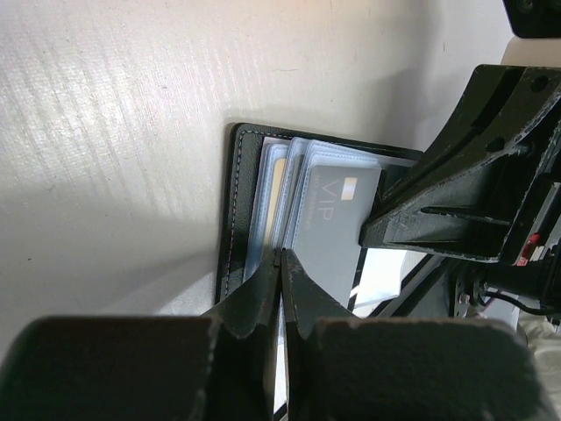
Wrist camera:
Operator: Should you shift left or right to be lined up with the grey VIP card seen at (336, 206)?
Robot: right
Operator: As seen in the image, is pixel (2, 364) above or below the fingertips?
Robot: below
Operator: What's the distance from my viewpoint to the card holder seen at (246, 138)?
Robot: around 130 mm
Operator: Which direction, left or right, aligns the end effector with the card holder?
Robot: left
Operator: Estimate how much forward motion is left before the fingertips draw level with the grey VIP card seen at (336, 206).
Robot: around 26 mm
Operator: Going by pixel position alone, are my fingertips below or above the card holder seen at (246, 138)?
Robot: below
